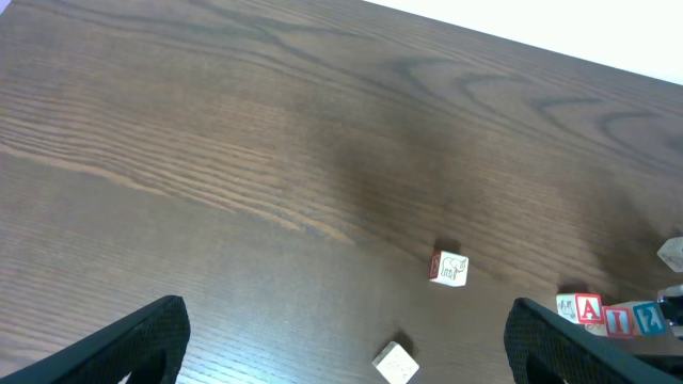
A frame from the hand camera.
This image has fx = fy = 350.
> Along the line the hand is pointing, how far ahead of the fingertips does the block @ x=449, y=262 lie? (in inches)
8.8
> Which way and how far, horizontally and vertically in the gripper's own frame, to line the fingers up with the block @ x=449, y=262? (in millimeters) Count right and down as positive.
(111, 154)
